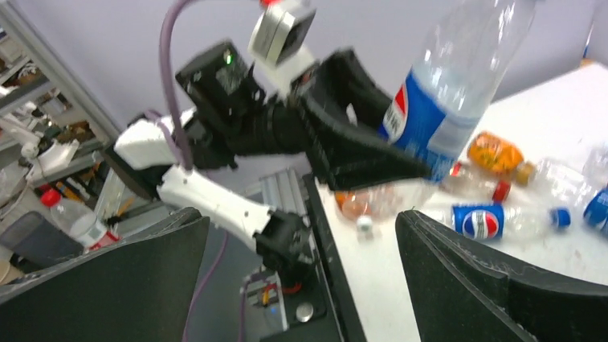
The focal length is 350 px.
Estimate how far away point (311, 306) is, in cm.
59.2
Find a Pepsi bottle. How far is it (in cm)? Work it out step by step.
Position in the image: (486, 222)
Opposite edges: (495, 203), (496, 240)
Apparent size = sqrt((496 - 495)^2 + (240 - 203)^2) = 37 px
Real size ≈ 6.1 cm
Depth = focal length * real size / apparent size = 350 * 6.1 / 37 = 57.7 cm
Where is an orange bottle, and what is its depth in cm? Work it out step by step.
Position in the image: (493, 153)
Opposite edges: (494, 174), (510, 142)
Apparent size = sqrt((510 - 494)^2 + (174 - 142)^2) = 36 px
Real size ≈ 6.5 cm
Depth = focal length * real size / apparent size = 350 * 6.5 / 36 = 63.2 cm
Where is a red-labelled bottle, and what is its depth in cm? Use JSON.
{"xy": [75, 218], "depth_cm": 72.4}
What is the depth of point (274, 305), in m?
0.622
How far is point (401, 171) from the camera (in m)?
0.276
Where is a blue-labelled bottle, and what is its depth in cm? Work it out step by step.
Position in the image: (471, 43)
Opposite edges: (424, 44), (498, 84)
Apparent size = sqrt((498 - 424)^2 + (84 - 44)^2) = 84 px
Real size ≈ 5.4 cm
Depth = focal length * real size / apparent size = 350 * 5.4 / 84 = 22.5 cm
